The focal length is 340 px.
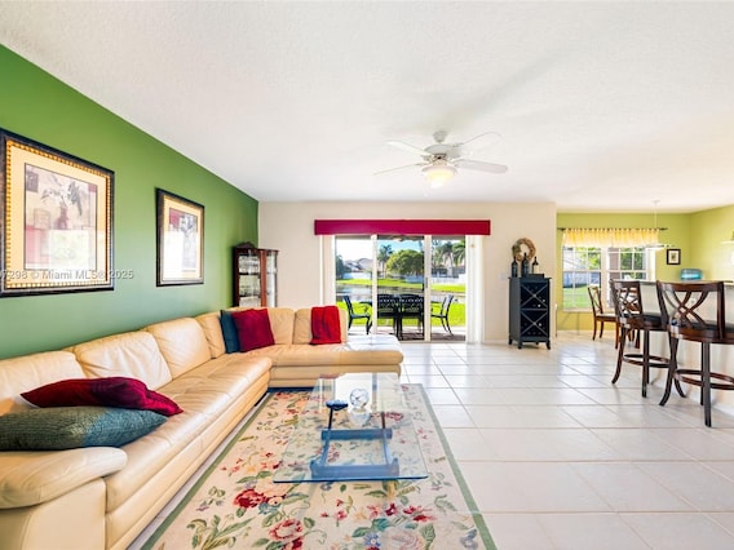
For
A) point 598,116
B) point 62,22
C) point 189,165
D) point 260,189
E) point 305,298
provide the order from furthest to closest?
point 305,298
point 260,189
point 189,165
point 598,116
point 62,22

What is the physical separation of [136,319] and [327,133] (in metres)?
2.23

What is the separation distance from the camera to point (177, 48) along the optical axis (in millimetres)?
1865

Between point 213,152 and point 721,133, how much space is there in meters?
4.64

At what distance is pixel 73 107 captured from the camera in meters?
2.33

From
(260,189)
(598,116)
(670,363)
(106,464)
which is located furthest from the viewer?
(260,189)

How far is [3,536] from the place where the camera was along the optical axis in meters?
1.13

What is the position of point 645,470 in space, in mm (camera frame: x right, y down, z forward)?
(1735, 1219, 2062)

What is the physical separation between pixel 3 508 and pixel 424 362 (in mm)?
4050

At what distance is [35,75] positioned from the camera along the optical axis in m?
2.07

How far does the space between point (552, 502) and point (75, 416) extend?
229 centimetres

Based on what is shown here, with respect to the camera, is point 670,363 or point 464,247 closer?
point 670,363

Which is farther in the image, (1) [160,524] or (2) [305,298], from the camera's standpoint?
(2) [305,298]

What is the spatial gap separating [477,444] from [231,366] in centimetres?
208

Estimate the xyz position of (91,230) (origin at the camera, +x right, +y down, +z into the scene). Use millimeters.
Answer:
(-1871, -302, 2424)

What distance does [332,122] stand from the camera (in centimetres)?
272

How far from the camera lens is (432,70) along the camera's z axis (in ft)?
6.57

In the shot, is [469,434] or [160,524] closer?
[160,524]

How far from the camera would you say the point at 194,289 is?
385 centimetres

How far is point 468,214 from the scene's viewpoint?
19.2 feet

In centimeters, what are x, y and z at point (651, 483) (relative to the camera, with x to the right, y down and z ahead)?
(167, 122, 193)

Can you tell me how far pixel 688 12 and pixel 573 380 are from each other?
3.45 m

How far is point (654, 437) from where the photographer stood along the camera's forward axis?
2.47m
